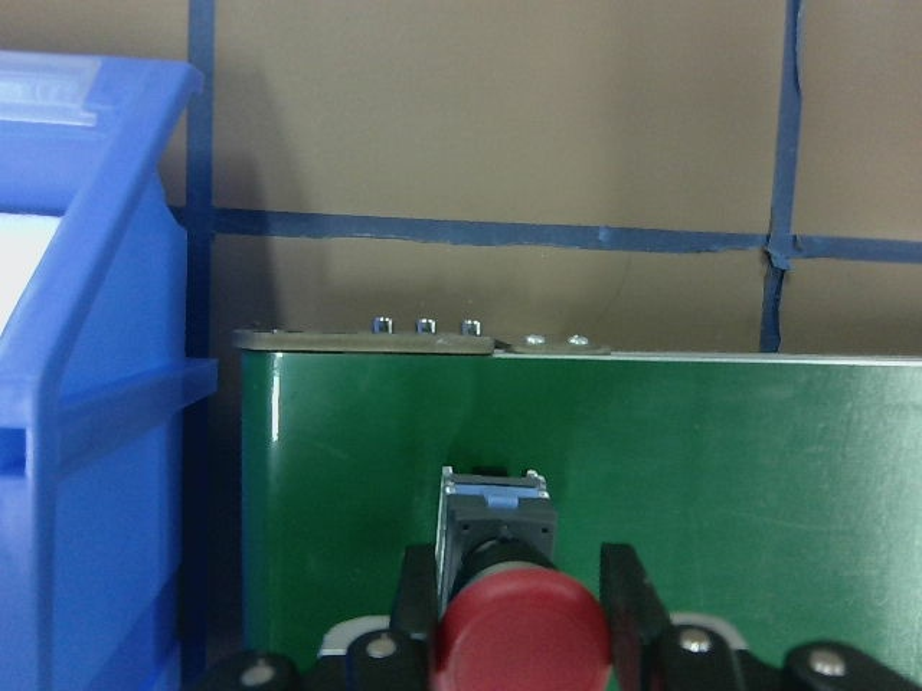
how far r the fingers from the red button
Looks like 3.6 centimeters.
